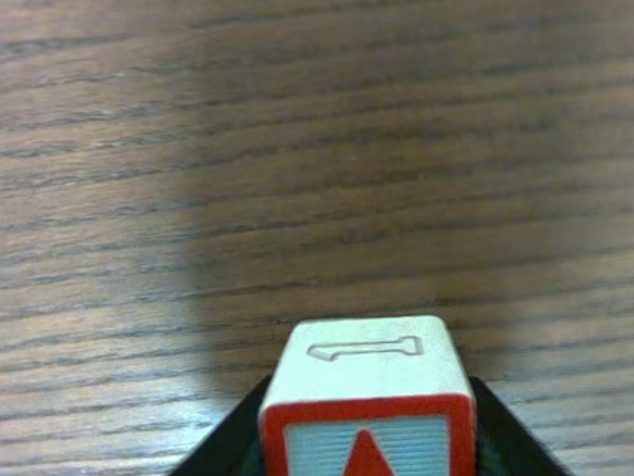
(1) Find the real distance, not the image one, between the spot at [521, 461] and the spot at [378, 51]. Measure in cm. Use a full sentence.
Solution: The actual distance between the spot at [521, 461] and the spot at [378, 51] is close to 7.0 cm.
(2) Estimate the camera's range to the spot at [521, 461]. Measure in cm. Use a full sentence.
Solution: The range from the camera to the spot at [521, 461] is 6.0 cm.
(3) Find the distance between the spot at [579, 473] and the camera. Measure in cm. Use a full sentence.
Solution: Along the camera's viewing axis, the spot at [579, 473] is 9.9 cm out.
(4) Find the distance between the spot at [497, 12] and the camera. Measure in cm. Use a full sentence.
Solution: From where the picture was taken, the spot at [497, 12] is about 8.4 cm away.
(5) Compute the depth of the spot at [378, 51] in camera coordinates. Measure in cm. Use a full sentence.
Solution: The distance from the camera to the spot at [378, 51] comes out to 8.8 cm.
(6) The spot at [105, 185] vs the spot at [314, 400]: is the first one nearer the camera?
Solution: no
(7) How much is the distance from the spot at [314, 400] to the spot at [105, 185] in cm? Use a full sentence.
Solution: The estimated distance from the spot at [105, 185] to the spot at [314, 400] is 6.0 cm.
